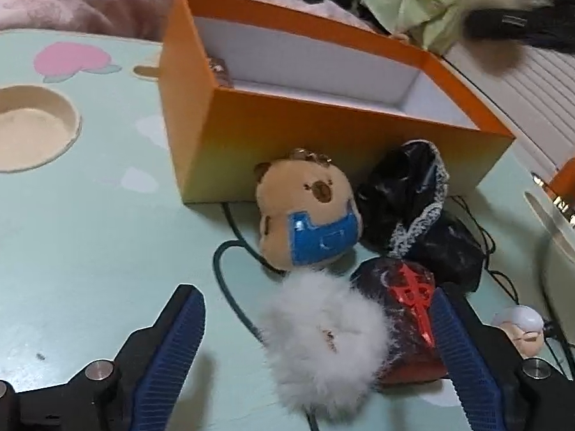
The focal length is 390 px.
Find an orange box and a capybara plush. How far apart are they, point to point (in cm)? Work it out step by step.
Orange box: pixel (318, 137), depth ≈ 19.1 cm
Capybara plush: pixel (306, 213), depth ≈ 17.1 cm
Offset across the image ≈ 3.6 cm
Depth offset = 19.1 − 17.1 = 2.0 cm
Straight-line distance = √(offset across the image² + depth offset²) = √(3.6² + 2.0²) = 4.1 cm
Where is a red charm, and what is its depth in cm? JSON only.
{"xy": [408, 296], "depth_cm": 16.1}
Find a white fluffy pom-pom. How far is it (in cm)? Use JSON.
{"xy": [325, 347], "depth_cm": 13.2}
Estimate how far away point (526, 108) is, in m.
0.916
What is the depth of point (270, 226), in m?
0.174
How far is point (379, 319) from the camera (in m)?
0.146
